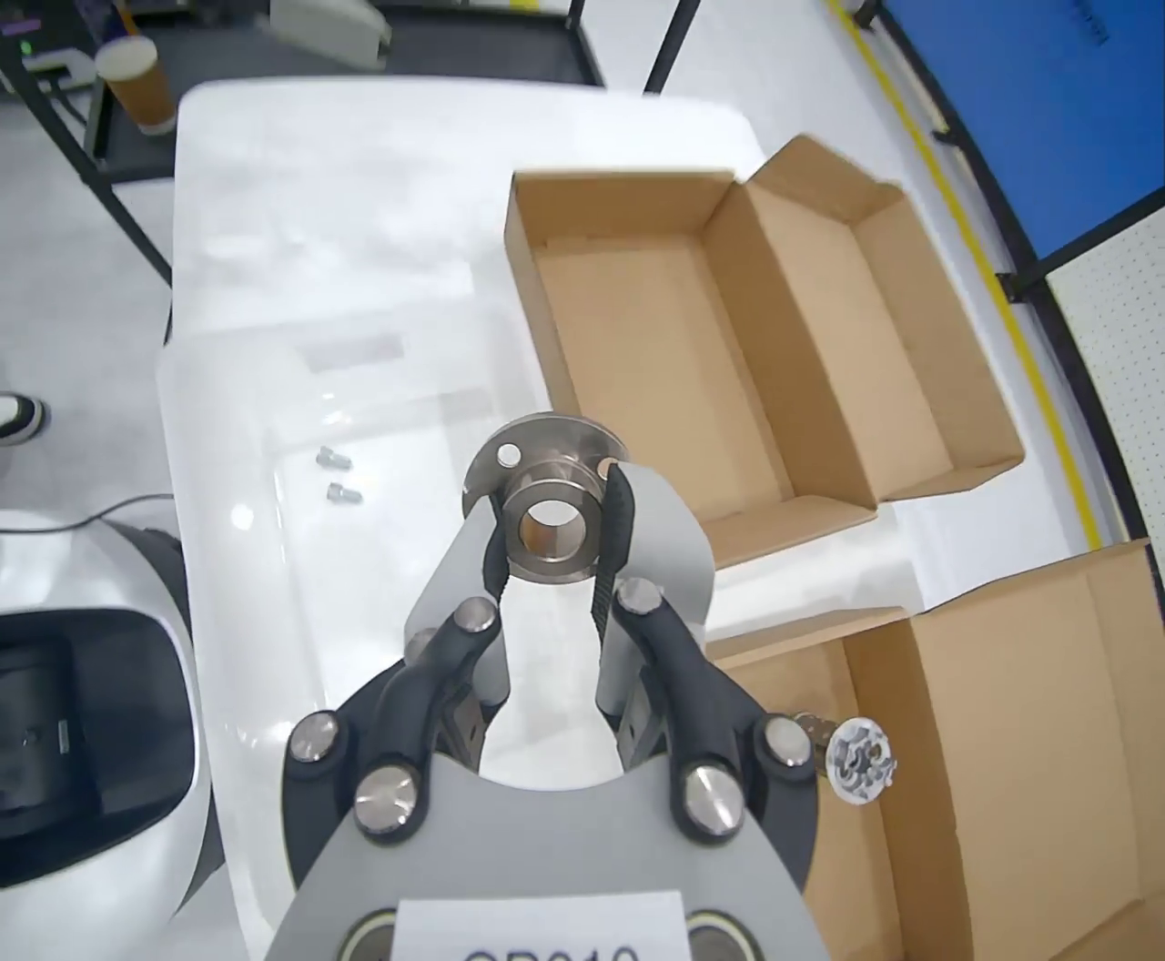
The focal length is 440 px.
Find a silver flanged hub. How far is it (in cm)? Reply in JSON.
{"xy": [543, 465], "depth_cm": 12.6}
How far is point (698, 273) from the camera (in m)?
0.430
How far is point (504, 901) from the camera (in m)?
0.048
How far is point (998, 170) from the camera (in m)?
1.282
